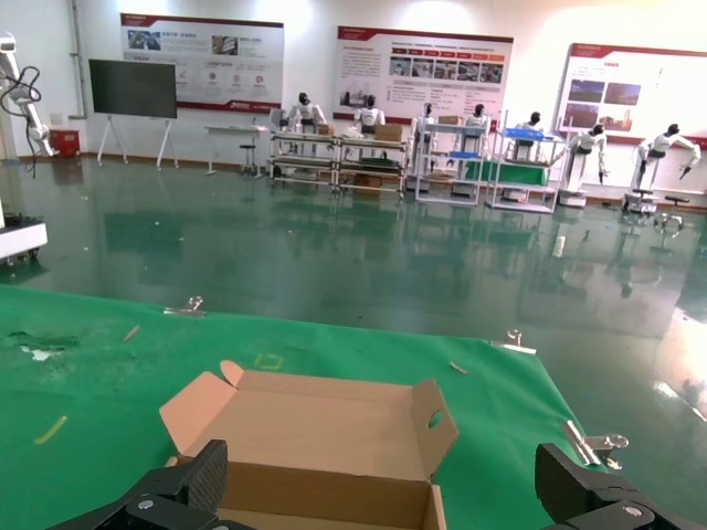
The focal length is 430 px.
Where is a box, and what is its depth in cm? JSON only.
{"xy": [322, 443], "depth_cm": 45.9}
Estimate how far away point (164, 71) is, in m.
5.973
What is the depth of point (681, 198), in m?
5.883
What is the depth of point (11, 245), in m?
2.486
